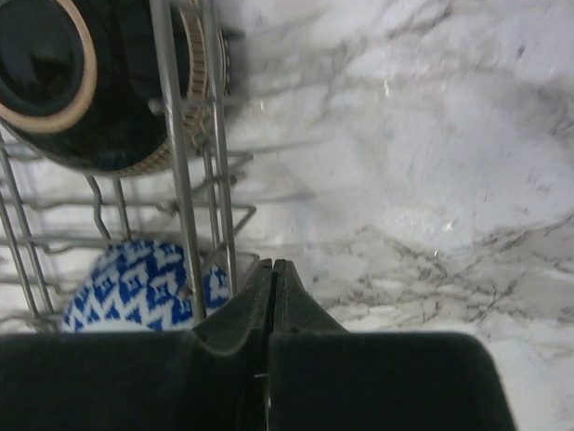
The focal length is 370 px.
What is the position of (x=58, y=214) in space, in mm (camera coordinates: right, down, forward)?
(-145, -1, 232)

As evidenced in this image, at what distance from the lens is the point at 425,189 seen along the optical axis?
0.641 feet

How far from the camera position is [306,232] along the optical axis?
0.21 m

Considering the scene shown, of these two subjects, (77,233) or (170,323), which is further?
(77,233)

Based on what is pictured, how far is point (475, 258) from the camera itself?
0.20 m

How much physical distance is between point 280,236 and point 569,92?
0.16 m

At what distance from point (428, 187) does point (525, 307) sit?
0.316 feet

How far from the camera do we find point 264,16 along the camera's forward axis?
0.18 metres

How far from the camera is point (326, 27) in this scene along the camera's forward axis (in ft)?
0.58

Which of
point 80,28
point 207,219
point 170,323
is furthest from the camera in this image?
point 207,219

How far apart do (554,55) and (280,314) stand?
0.586 ft

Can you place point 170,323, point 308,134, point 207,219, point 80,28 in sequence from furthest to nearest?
point 207,219, point 308,134, point 170,323, point 80,28

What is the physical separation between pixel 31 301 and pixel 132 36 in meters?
0.22

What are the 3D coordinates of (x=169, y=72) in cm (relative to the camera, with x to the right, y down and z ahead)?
(-3.8, -4.6, 11.9)

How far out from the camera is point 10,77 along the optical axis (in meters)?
0.13

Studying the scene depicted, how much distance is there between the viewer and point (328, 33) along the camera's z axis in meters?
0.18

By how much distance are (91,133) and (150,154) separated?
0.02 meters

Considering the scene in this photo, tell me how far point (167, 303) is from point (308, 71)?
0.438ft

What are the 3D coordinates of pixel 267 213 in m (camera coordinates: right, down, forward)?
(-0.012, -0.001, 0.213)

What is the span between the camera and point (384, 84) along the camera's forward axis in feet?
0.59

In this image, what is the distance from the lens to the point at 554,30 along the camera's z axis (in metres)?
0.16

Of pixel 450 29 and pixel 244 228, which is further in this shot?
pixel 244 228

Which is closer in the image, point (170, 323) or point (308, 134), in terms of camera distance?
point (170, 323)
